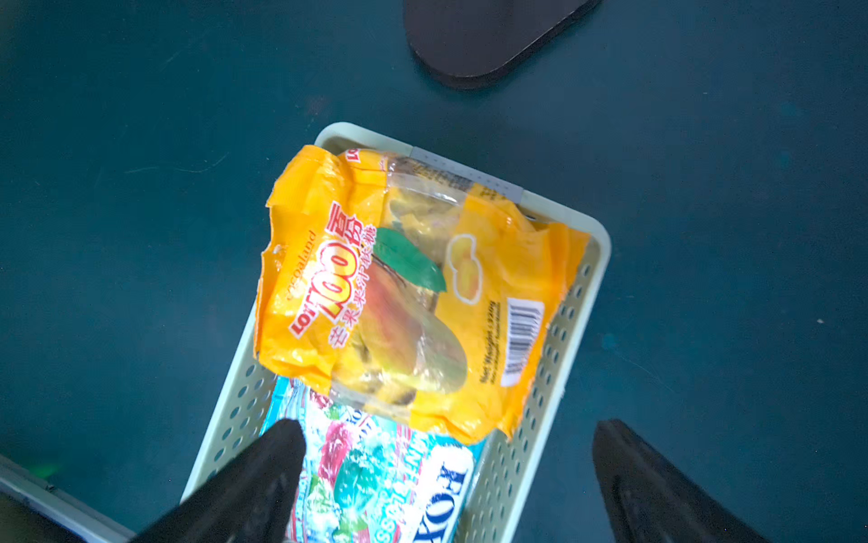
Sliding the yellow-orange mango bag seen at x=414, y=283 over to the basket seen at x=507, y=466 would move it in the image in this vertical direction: down.
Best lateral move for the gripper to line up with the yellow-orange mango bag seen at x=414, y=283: left.
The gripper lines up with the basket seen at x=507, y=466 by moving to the right.
